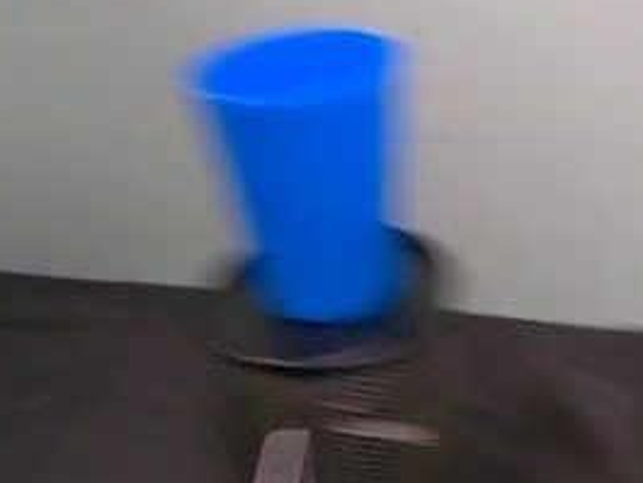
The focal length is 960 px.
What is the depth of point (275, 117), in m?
0.267
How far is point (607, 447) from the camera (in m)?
0.376
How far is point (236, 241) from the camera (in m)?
0.856
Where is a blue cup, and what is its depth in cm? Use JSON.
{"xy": [289, 144], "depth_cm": 27.0}
